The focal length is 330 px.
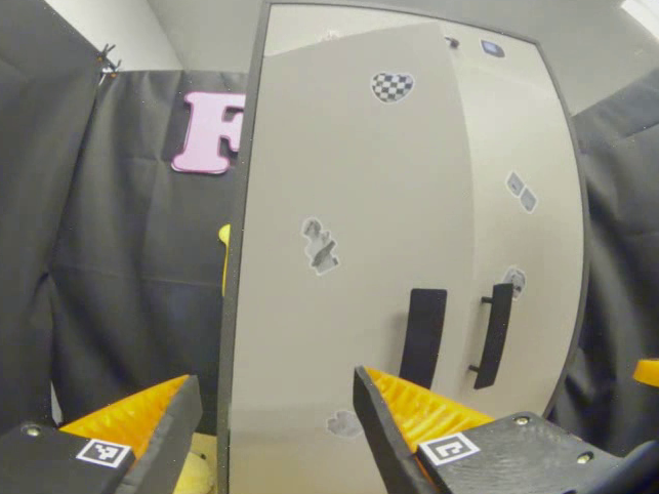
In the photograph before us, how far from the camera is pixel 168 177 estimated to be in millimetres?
904

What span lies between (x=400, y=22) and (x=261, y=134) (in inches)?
14.32

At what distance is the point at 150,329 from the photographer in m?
0.792

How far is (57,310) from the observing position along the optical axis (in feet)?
2.273

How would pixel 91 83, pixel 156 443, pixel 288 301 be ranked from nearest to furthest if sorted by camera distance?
pixel 156 443 → pixel 288 301 → pixel 91 83

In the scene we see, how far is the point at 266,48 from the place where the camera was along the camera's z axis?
0.419 meters

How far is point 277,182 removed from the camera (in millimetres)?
377

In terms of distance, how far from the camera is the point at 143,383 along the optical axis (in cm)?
76.0

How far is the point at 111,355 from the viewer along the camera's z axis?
739 millimetres

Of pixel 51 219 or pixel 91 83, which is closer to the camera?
pixel 51 219

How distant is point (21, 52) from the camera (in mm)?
452

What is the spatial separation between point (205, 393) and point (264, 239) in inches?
27.63

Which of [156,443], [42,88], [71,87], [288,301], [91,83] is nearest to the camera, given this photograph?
[156,443]

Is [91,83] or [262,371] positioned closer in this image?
[262,371]

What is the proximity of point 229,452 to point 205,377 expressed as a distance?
489 mm

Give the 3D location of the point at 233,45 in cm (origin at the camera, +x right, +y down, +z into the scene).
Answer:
(-79.9, -208.1, 235.9)

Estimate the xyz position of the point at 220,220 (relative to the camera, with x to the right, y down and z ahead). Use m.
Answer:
(-0.317, -0.085, 0.918)

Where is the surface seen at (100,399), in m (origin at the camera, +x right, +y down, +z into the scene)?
(-0.633, 0.547, 0.698)

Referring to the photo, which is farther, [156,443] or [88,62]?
[88,62]

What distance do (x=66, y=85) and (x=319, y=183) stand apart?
3.512 feet

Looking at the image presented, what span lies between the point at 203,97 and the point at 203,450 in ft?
4.297

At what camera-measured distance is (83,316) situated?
72.6 cm

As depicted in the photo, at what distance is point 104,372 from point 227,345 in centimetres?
67.1
